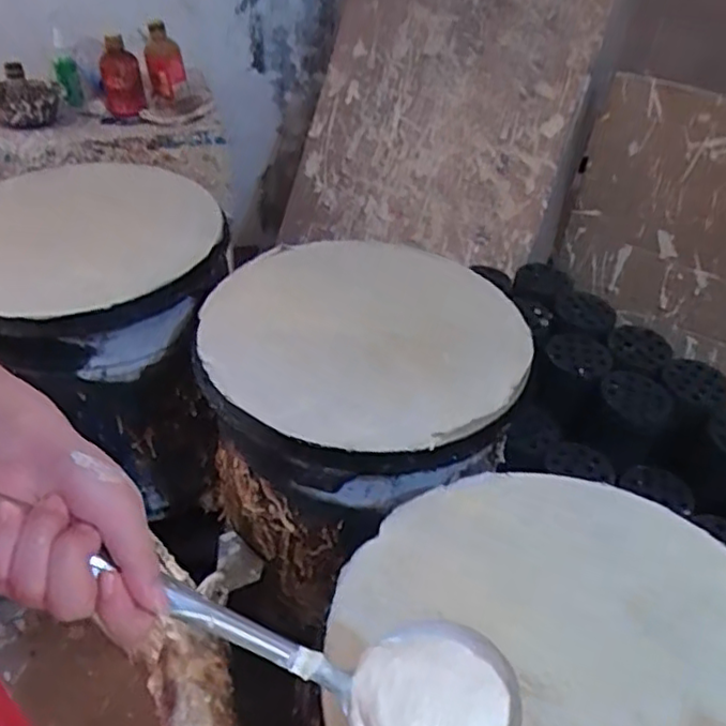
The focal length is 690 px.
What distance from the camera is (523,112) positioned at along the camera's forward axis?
1.325 metres

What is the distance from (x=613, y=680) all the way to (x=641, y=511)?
0.175m

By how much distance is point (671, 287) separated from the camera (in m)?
1.392

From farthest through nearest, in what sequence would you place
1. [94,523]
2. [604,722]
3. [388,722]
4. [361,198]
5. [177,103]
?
[361,198], [177,103], [604,722], [388,722], [94,523]

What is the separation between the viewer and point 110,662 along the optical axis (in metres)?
1.373

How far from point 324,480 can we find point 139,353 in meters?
0.356

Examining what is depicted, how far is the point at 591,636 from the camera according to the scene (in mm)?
544

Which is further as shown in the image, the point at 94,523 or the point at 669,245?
the point at 669,245

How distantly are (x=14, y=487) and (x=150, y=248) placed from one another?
0.705m

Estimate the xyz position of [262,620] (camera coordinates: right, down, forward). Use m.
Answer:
(-0.133, 0.343, 0.918)

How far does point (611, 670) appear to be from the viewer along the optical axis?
52.2 centimetres

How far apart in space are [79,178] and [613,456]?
3.170 ft

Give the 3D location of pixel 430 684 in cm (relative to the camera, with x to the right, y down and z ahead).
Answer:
(3.9, 18.3, 39.1)

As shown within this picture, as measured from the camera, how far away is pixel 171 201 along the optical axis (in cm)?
105.6

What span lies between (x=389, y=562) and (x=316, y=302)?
38.2 cm

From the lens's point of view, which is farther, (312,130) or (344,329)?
(312,130)

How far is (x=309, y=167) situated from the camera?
1603mm

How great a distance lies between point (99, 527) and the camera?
0.332 metres

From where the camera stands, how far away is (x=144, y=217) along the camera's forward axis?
1043 mm

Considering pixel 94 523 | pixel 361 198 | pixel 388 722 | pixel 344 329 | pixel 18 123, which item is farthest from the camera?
pixel 361 198

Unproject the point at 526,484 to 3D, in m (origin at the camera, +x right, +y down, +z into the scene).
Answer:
(0.157, 0.117, 0.661)

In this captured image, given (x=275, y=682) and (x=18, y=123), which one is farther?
(x=18, y=123)

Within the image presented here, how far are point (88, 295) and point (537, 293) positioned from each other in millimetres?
698
